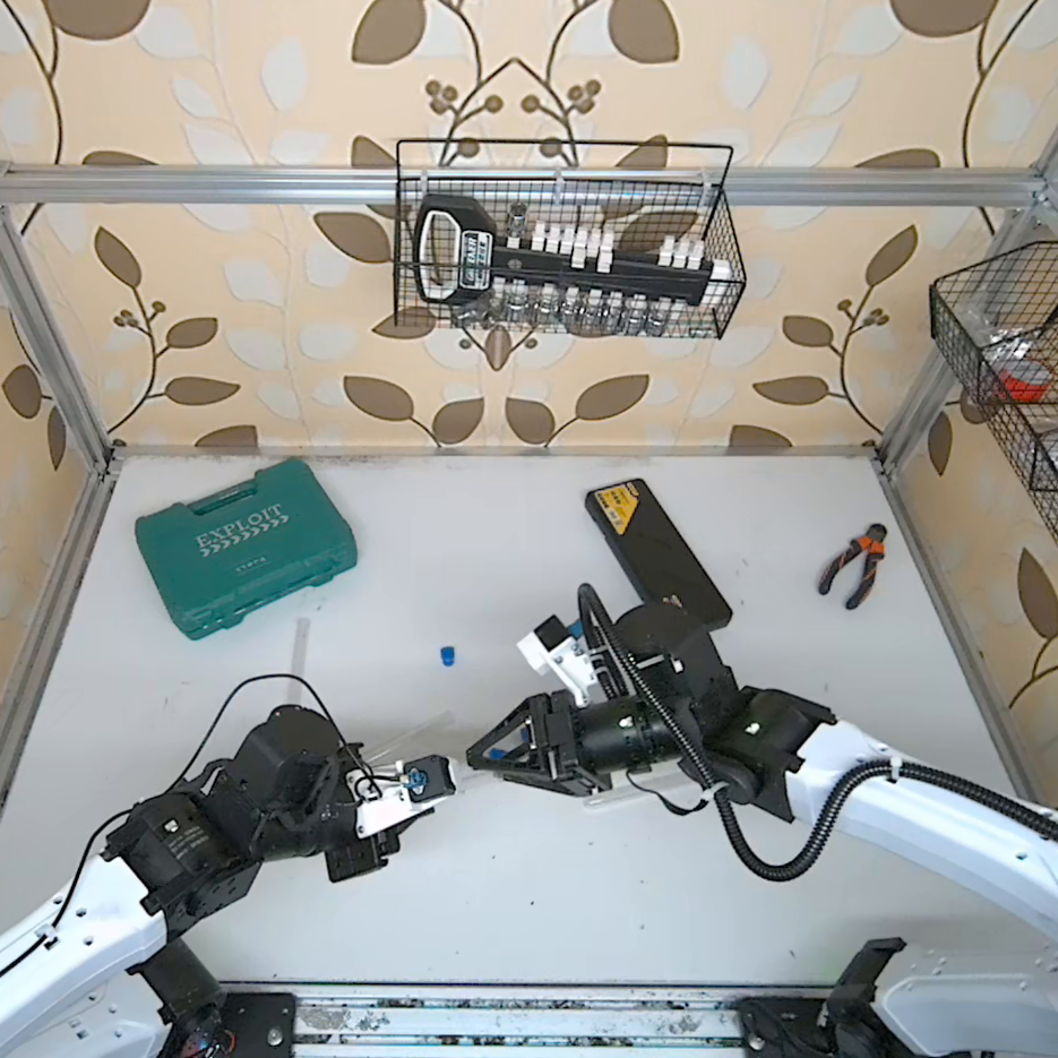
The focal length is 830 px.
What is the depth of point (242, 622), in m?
1.037
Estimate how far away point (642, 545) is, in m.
1.105
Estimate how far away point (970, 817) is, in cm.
48.9
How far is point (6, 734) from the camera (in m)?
1.002
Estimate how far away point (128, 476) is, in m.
1.214
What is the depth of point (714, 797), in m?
0.583
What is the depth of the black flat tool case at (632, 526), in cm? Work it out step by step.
Physical span ~ 14.6 cm
Endpoints: (602, 483), (661, 570)
Span in pixels = sqrt((661 - 602)**2 + (570 - 483)**2) = 105 px
Depth = focal length * physical span / span in pixels = 830 * 14.6 / 105 = 115.4 cm
